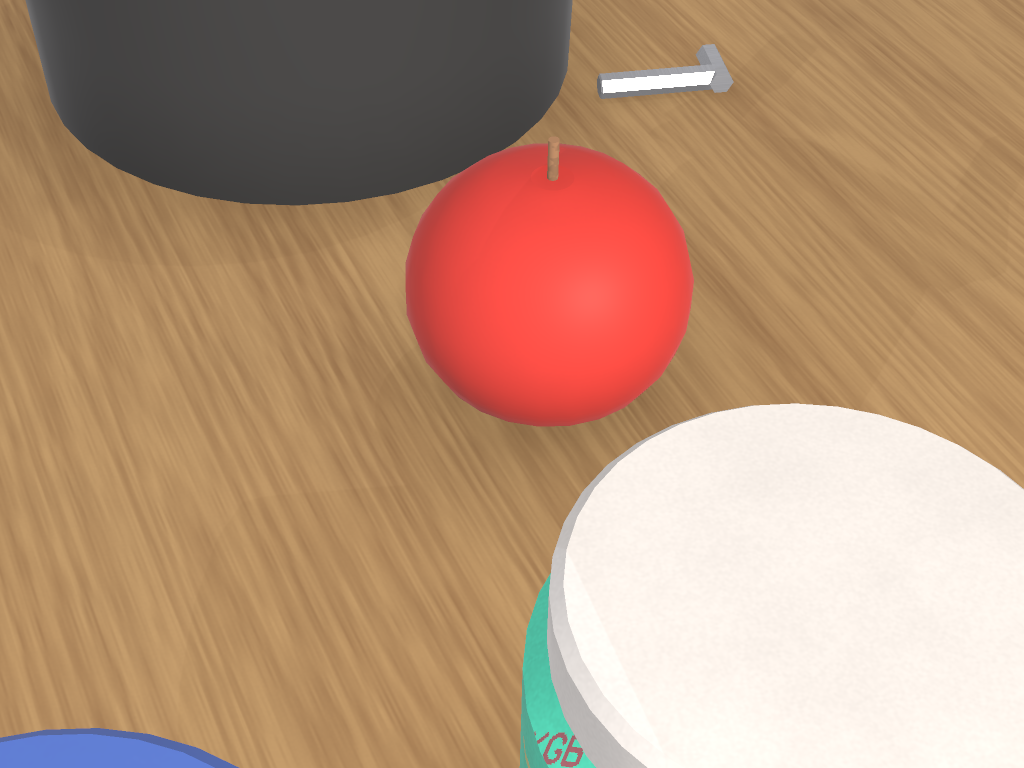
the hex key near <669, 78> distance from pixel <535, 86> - 4.6 cm
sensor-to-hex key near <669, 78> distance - 49.0 cm
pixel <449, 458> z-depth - 38.0 cm
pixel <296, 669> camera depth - 33.5 cm
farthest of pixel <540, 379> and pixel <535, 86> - pixel <535, 86>
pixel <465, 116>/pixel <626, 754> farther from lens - pixel <465, 116>
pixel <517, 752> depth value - 32.1 cm
